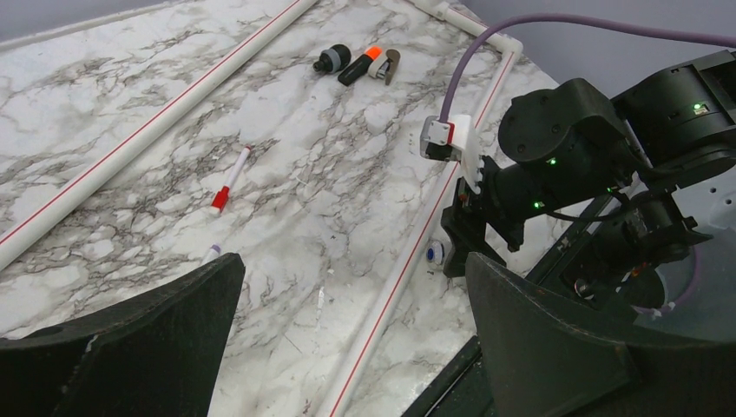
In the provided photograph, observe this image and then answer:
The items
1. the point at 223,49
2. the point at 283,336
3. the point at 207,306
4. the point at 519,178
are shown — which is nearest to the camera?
the point at 207,306

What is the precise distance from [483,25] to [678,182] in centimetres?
62.5

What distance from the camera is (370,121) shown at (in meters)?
0.60

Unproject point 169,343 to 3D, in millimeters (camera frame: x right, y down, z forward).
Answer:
(-50, 33, 93)

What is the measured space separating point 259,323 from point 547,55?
0.77 meters

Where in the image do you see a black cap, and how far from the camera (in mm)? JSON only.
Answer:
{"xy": [332, 59], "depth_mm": 602}

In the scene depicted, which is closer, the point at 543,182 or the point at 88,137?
the point at 543,182

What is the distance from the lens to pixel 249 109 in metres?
0.56

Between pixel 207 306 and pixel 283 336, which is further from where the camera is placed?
pixel 283 336

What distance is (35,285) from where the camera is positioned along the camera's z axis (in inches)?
15.38

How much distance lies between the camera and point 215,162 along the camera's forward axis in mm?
505

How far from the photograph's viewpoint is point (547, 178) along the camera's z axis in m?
0.30

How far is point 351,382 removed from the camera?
0.39 m

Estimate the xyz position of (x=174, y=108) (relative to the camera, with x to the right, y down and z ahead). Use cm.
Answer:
(-27.1, -14.3, 51.1)

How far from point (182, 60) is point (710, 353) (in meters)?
0.68

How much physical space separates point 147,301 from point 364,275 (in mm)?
390

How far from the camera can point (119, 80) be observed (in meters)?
0.53

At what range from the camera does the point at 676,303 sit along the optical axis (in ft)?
1.83
